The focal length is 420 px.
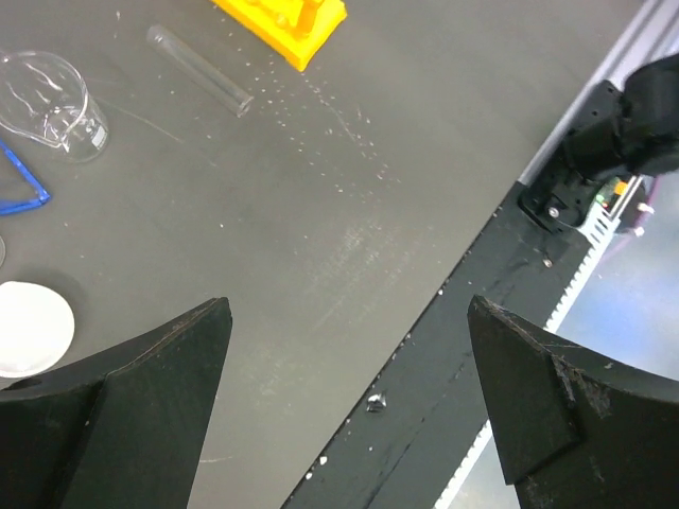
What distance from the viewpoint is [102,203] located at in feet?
1.084

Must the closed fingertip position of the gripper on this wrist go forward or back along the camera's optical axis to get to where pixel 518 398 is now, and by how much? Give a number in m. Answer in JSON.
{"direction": "back", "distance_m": 0.045}

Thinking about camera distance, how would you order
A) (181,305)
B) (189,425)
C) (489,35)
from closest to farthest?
1. (189,425)
2. (181,305)
3. (489,35)

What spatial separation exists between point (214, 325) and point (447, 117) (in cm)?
36.5

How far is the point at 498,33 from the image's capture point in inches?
17.82

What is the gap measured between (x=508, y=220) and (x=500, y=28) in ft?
0.709

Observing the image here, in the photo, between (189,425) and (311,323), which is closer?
(189,425)

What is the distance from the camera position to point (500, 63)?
0.449 metres

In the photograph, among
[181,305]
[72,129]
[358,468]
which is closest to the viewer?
[72,129]

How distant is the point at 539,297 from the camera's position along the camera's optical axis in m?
0.428

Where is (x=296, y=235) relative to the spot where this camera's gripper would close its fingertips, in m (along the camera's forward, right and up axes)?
(0.221, -0.044, 0.036)

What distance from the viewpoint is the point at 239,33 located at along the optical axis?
14.73 inches

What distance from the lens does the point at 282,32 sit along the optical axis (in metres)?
0.367

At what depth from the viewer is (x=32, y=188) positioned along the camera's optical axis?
12.49 inches

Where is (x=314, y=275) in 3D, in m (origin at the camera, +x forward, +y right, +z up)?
(0.371, -0.027, -0.018)

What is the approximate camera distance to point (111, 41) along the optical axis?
0.344 meters

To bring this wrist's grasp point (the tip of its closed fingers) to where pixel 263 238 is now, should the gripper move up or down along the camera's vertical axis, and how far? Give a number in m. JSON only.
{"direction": "up", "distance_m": 0.034}

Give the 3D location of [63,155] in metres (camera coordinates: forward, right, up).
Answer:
(0.308, -0.212, 0.075)

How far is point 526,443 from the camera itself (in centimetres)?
10.0

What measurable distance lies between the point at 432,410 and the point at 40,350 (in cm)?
32.3

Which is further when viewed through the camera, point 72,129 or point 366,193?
point 366,193

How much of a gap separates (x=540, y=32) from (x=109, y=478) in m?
0.560

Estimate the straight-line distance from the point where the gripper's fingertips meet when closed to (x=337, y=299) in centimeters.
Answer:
22.6

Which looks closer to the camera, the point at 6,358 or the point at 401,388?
the point at 6,358

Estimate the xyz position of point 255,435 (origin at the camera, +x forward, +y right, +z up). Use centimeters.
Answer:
(34.4, -7.5, -15.0)

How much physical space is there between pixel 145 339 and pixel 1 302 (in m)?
0.271

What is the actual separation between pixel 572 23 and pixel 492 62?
0.130 metres
